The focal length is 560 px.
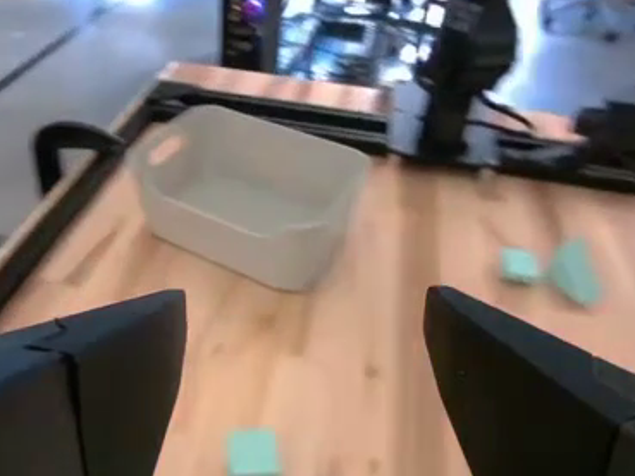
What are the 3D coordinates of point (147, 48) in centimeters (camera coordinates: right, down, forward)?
(-94.8, -105.4, 298.0)

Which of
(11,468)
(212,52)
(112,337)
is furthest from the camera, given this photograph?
(212,52)

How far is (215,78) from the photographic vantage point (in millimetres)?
822

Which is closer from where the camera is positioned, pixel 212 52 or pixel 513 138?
pixel 513 138

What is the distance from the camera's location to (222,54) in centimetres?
267.1

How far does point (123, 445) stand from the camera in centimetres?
7.1

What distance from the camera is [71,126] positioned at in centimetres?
58.2

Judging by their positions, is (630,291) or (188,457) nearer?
(188,457)

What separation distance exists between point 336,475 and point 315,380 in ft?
0.24

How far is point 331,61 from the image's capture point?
279.2 cm

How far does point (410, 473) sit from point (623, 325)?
0.847 feet

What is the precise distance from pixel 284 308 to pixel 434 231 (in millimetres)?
197

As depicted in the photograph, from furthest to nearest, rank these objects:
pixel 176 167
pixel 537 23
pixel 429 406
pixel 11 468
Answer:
pixel 537 23, pixel 176 167, pixel 429 406, pixel 11 468

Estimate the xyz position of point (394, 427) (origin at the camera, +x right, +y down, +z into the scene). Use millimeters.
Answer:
(53, 134, 409)

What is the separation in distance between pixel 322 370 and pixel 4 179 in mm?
1918

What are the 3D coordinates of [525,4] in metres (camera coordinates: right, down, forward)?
(1.502, -1.706, 4.172)

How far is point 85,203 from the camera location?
554mm

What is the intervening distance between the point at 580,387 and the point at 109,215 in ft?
1.77

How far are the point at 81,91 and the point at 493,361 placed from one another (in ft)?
9.16

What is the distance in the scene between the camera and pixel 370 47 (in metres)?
2.97

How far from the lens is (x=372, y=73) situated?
107.58 inches

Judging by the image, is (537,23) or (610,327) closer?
(610,327)

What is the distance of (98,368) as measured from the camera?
0.07 m
